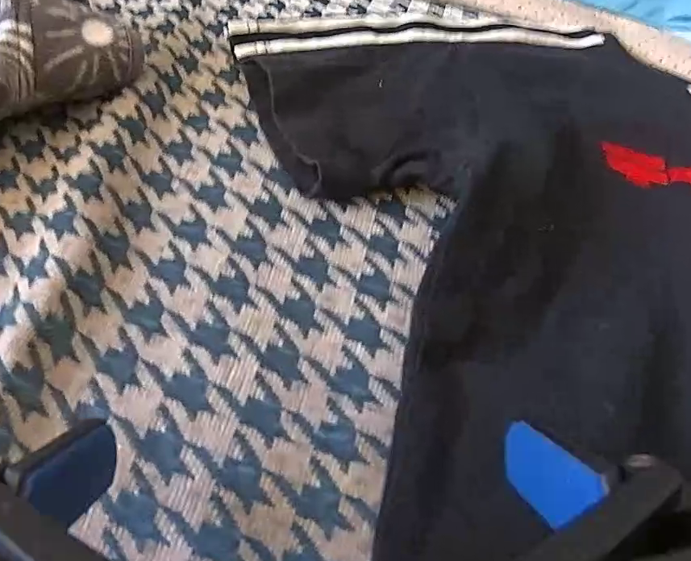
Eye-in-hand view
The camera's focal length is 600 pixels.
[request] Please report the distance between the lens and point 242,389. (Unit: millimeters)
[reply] 186mm.
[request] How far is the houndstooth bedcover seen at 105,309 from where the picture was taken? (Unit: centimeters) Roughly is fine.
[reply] 19cm.
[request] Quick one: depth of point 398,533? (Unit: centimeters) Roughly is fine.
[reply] 16cm.
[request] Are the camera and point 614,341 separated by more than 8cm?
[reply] Yes.
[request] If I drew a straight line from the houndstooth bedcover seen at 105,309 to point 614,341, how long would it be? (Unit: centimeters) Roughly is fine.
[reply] 18cm.
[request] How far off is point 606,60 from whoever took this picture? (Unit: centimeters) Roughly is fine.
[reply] 36cm.
